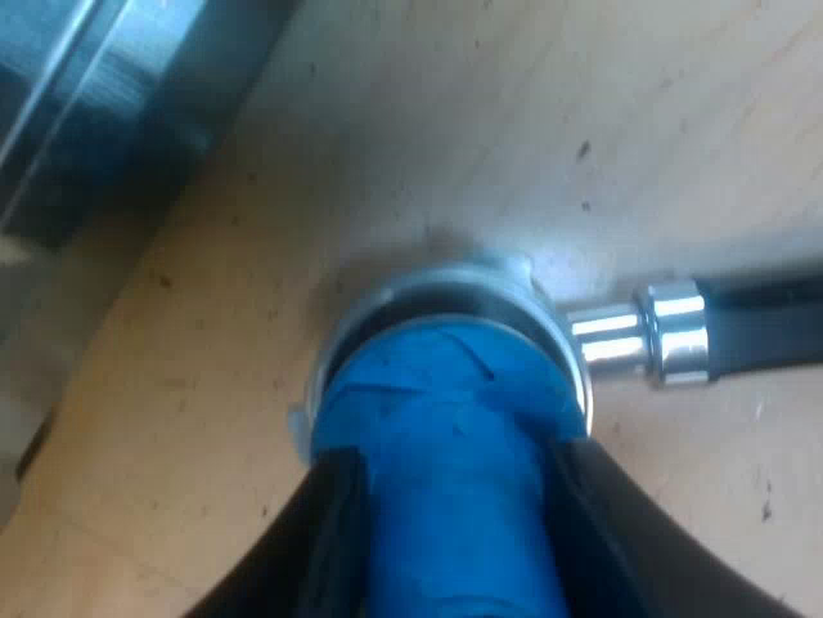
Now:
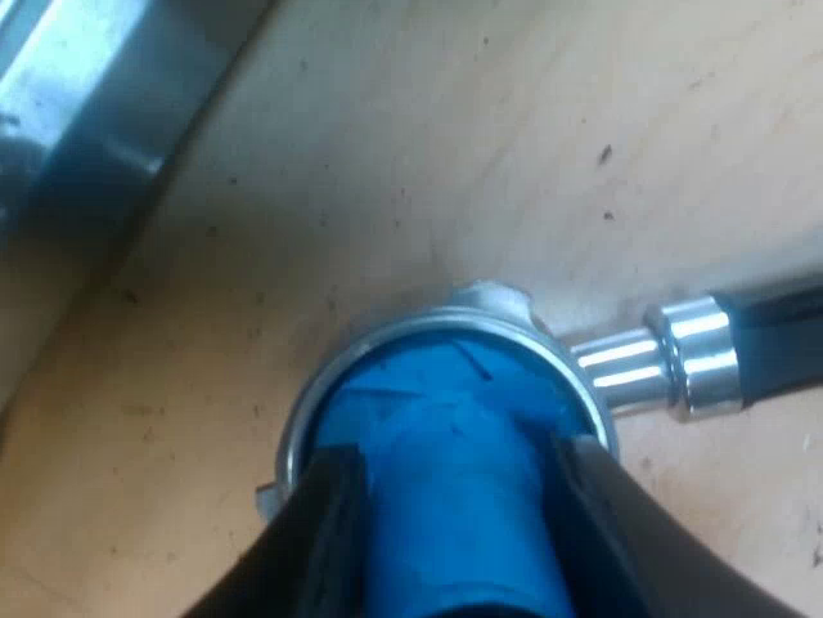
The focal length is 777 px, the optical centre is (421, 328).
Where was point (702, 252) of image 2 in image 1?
[684, 246]
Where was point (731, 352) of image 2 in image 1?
[702, 332]
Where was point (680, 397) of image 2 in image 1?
[656, 369]
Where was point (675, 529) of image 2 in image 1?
on the gripper
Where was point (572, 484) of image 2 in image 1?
on the gripper
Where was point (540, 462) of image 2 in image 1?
on the gripper
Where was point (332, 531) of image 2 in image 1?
on the gripper
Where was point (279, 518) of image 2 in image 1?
on the gripper
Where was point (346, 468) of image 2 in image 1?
on the gripper
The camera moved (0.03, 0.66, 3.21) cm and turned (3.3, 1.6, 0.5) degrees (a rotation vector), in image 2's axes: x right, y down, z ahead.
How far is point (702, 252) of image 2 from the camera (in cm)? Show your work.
Same point in image 1: (684, 246)
Lens distortion: small
Without the rotation = (684, 246) rotated by (-3.3, -1.6, -0.5) degrees = (658, 289)
Shift in x = 658 - 702 = -44 px
Pixels from centre = 658 - 421 = 237 px
Depth = (focal length * move right - pixels from centre * move ahead) / shift = (777 * 0.03 - 237 * 3.21) / (-44) = (23.31 - 760.77) / (-44) = -737.46 / (-44) = 16.8 cm
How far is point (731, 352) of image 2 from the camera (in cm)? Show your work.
Same point in image 1: (702, 332)
Lens distortion: small
Without the rotation = (702, 332) rotated by (-3.3, -1.6, -0.5) degrees = (678, 374)
Shift in x = 678 - 731 = -53 px
Pixels from centre = 678 - 421 = 257 px
Depth = (focal length * move right - pixels from centre * move ahead) / shift = (777 * 0.03 - 257 * 3.21) / (-53) = (23.31 - 824.97) / (-53) = -801.66 / (-53) = 15.1 cm
